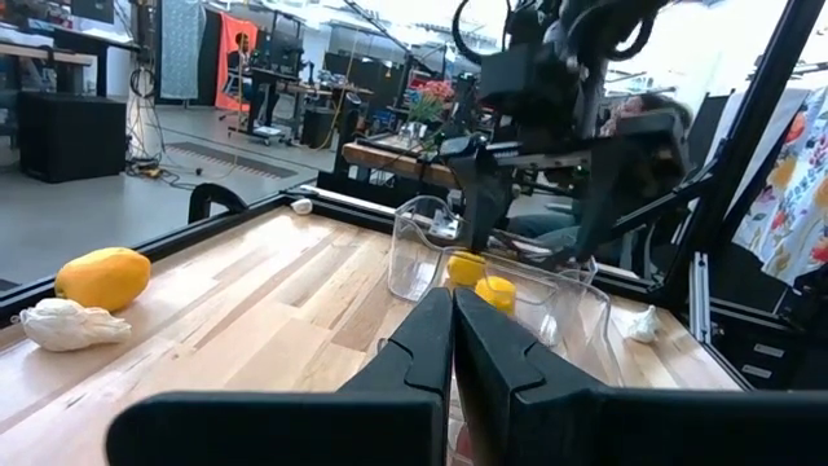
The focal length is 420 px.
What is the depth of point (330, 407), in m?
0.035
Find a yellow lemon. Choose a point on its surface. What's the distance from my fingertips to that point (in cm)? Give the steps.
Where the fingertips would meet: pixel (455, 309), depth ≈ 11.0 cm
Yellow lemon: pixel (496, 290), depth ≈ 53.8 cm
Ahead = object depth - fingertip depth = 53.8 - 11.0 = 42.8 cm
Right of the fingertips ≈ 9.2 cm
Down from the fingertips ≈ 5.0 cm
Straight-line distance = √(ahead² + right² + down²) = √(42.8² + 9.2² + 5.0²) = 44.1 cm
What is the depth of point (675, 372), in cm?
52.1
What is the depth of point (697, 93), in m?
3.979
